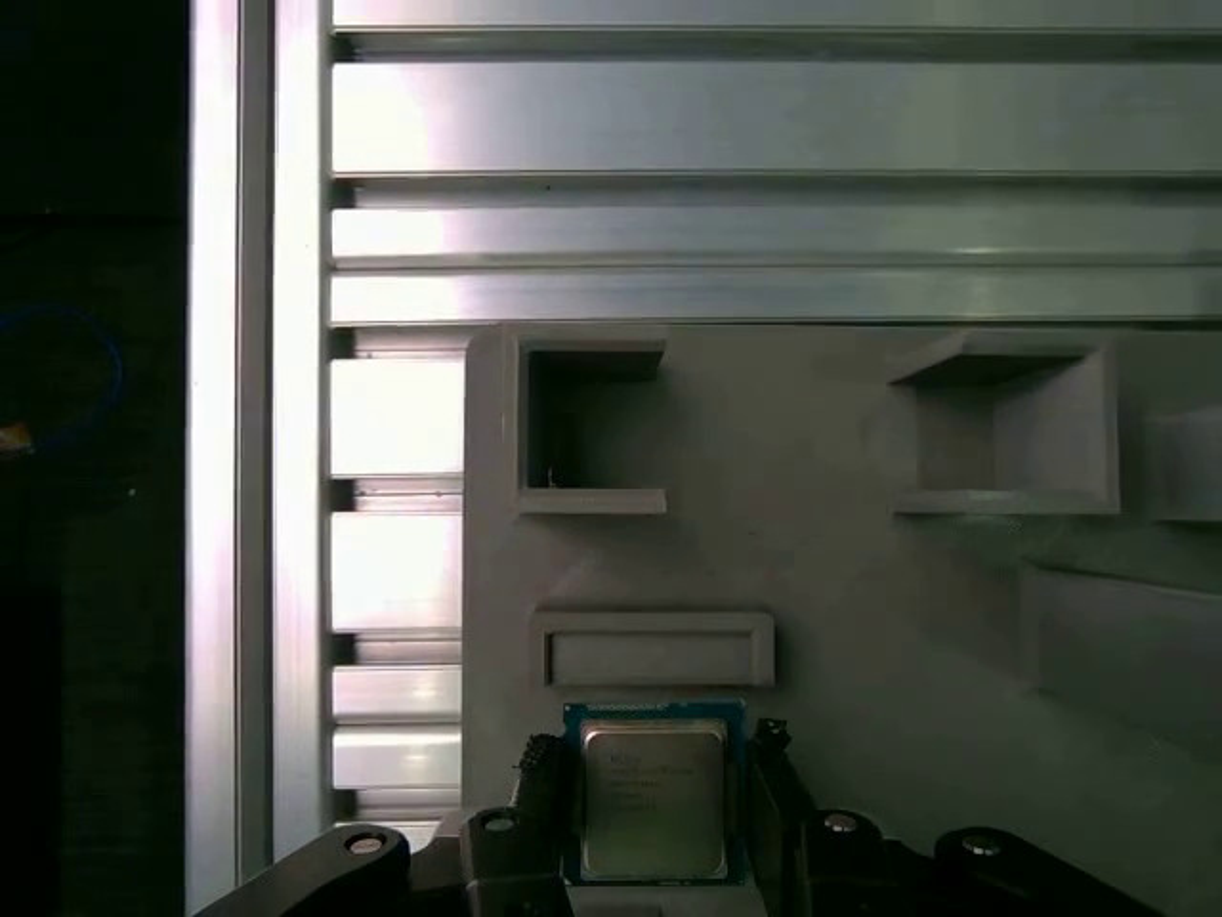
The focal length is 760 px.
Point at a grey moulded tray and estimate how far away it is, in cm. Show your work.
Pixel: (1012, 409)
Endpoints: (911, 426), (1115, 420)
Size in the image = sqrt((1115 - 911)^2 + (426 - 420)^2) = 204 px
True size ≈ 4.7 cm
Distance = focal length * true size / size in the image = 760 * 4.7 / 204 = 17.5 cm
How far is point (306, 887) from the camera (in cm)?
9.5
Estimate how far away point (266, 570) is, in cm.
19.9
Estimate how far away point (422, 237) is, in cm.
20.1
